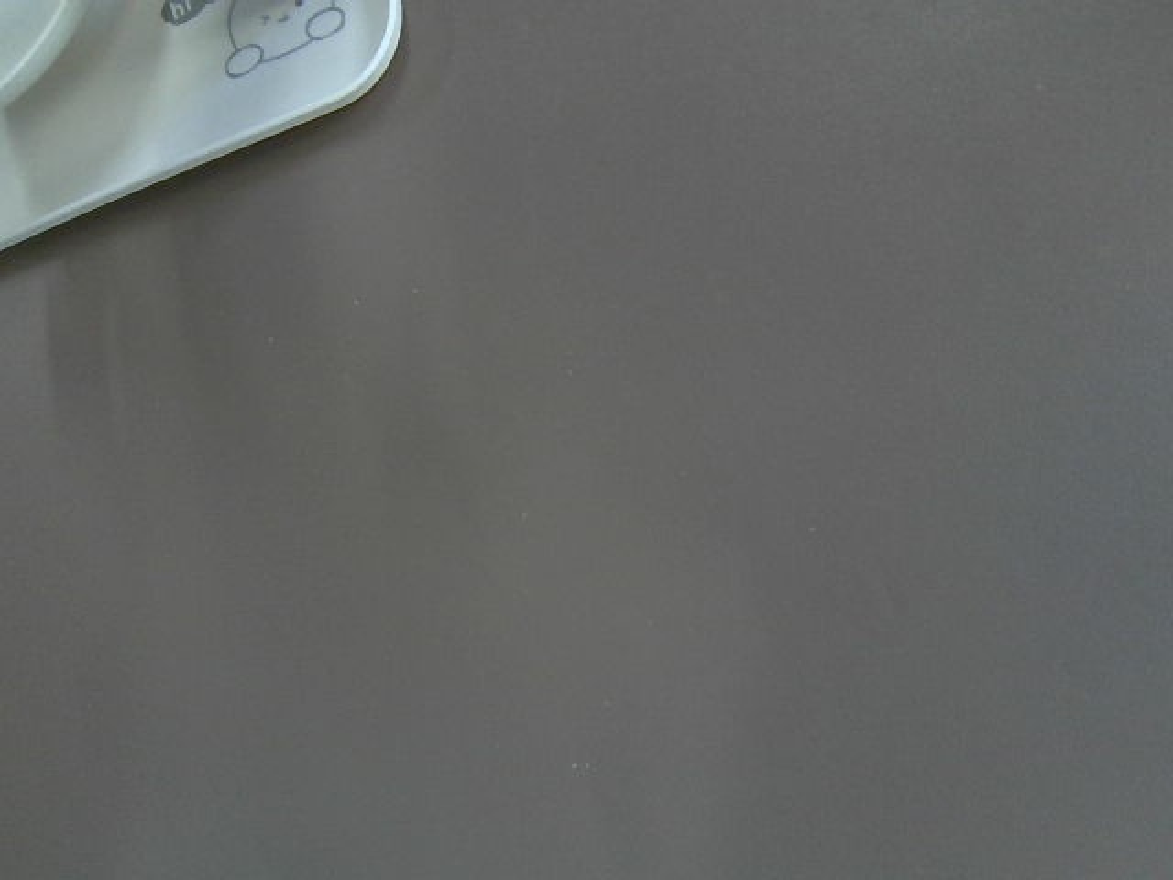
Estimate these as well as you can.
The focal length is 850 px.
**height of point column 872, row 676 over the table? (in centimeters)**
Its height is 0.0 cm.

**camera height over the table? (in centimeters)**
It's 28.8 cm up.

